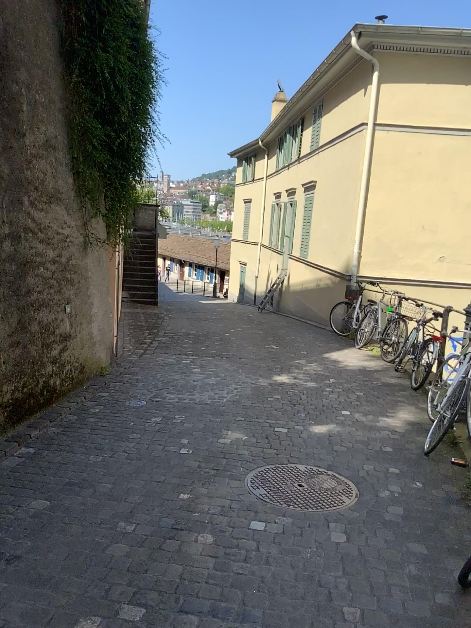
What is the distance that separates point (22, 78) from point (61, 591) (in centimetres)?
381

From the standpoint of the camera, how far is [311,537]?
2682mm

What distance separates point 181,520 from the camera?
9.10ft

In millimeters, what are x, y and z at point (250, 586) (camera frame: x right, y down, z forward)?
(59, 1177, 2238)

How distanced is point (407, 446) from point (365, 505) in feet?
3.82

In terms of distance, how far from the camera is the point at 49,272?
4.68m

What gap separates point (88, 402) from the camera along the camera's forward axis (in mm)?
4840

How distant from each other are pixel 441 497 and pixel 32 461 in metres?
2.63

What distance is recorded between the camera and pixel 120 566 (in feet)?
7.65

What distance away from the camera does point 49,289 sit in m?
4.68

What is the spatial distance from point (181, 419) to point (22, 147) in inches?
101

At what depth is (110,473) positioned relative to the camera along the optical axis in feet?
10.9

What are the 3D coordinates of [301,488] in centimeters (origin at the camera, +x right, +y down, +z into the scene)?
(41, 110, 327)

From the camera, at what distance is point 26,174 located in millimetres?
4250

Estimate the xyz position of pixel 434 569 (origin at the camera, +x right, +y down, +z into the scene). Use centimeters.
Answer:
(93, 120, 244)

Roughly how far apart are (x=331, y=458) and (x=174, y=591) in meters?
1.88

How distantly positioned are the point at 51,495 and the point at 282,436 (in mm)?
1892

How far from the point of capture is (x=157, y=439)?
3.99 meters
